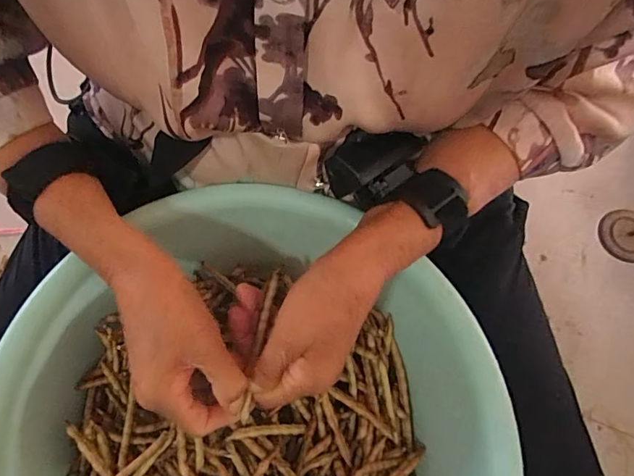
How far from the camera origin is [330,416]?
347 millimetres

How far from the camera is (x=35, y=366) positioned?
0.288 metres

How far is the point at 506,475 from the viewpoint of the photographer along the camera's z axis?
287mm

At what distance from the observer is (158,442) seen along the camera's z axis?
11.54 inches

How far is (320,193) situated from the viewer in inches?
13.53

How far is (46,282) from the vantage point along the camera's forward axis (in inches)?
11.59

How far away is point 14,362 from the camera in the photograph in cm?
27.6

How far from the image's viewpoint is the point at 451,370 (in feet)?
1.078

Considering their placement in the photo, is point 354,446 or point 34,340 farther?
point 354,446

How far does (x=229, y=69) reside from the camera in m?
0.252

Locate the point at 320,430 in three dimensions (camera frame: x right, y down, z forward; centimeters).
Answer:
(0.1, 14.6, 34.6)

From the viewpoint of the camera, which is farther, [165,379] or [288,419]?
[288,419]

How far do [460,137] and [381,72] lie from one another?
0.097m

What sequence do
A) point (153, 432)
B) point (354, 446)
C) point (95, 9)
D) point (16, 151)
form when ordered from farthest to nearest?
point (354, 446) → point (153, 432) → point (16, 151) → point (95, 9)

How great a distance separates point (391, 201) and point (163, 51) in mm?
171

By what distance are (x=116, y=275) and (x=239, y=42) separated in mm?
154

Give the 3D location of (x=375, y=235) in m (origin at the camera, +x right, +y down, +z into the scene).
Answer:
(0.035, -0.001, 0.286)

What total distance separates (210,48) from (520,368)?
28.0 cm

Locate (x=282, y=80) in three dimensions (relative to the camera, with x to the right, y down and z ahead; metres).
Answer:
(-0.021, -0.090, 0.258)

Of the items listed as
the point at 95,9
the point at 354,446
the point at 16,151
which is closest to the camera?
the point at 95,9

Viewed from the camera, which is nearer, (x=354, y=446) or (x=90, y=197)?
(x=90, y=197)

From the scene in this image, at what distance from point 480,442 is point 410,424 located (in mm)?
65

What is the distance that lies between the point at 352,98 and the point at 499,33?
8.0 centimetres
